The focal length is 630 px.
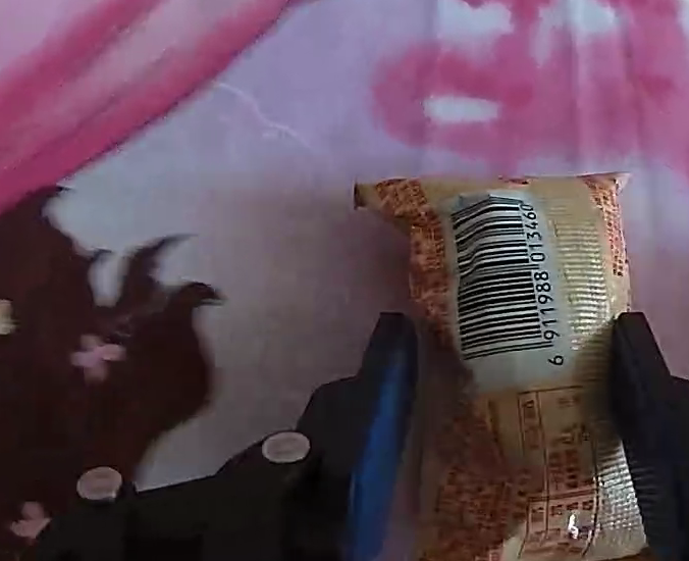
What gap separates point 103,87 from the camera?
0.503ft

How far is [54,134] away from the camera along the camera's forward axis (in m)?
0.146

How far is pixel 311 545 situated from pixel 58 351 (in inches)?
3.23

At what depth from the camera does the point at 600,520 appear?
0.099 m

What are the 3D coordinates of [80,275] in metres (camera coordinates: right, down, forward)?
(-0.062, 0.001, 0.136)

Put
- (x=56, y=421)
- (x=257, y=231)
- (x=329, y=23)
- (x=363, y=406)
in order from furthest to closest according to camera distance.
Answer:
1. (x=329, y=23)
2. (x=257, y=231)
3. (x=56, y=421)
4. (x=363, y=406)

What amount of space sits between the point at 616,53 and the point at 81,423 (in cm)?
18.5

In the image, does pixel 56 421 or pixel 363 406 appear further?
pixel 56 421

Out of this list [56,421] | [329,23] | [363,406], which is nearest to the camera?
[363,406]

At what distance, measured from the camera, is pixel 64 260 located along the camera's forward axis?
13.7 centimetres

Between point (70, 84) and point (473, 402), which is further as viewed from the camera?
point (70, 84)

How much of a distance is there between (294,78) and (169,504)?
115 mm

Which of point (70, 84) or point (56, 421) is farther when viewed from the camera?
point (70, 84)

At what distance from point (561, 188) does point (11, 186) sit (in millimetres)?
129

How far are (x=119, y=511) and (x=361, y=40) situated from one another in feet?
0.450

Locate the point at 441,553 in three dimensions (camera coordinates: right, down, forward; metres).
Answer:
(0.015, 0.050, 0.106)

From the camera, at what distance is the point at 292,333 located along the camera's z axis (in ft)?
0.453

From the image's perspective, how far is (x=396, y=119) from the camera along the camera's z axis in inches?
6.29

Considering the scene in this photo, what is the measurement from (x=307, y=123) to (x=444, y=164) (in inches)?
1.46

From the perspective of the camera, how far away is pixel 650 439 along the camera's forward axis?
0.270 ft

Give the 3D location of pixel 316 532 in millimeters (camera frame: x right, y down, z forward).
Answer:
(-5, 33, 77)

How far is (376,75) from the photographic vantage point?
164 mm

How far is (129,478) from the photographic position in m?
0.123
